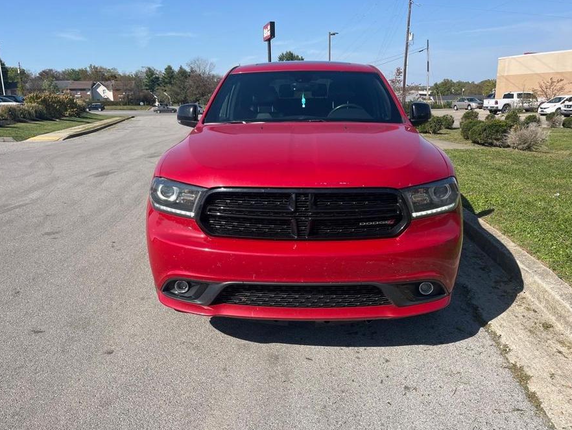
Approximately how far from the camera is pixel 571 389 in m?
2.59

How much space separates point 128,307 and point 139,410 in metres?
1.28

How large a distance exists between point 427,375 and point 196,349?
1444mm

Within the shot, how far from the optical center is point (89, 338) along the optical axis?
3.16m

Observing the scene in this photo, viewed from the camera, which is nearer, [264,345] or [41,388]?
[41,388]

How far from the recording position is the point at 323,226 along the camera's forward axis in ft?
8.85

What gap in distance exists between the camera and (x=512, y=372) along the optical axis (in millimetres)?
2783

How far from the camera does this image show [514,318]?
337 cm

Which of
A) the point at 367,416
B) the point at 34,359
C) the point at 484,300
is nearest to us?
the point at 367,416

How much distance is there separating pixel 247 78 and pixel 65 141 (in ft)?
47.6

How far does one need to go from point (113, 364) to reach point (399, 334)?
1879mm

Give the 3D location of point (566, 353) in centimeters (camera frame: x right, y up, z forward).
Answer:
(174, -85, 292)

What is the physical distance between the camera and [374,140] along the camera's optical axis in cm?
321

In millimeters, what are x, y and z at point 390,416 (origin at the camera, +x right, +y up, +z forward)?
(539, -1042, 2428)

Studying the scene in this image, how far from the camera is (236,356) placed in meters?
2.98

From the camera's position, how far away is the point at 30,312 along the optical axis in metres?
3.52

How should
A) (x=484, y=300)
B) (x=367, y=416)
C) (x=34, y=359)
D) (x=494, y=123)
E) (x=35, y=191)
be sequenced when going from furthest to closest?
(x=494, y=123), (x=35, y=191), (x=484, y=300), (x=34, y=359), (x=367, y=416)

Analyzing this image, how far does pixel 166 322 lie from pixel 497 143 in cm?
1262

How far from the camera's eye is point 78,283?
4.05 metres

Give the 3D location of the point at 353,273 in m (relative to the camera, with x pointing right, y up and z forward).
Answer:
(0.37, -0.32, 2.62)

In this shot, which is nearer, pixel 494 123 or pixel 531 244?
pixel 531 244

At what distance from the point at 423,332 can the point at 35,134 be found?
1936 centimetres

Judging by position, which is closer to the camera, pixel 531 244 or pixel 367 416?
pixel 367 416
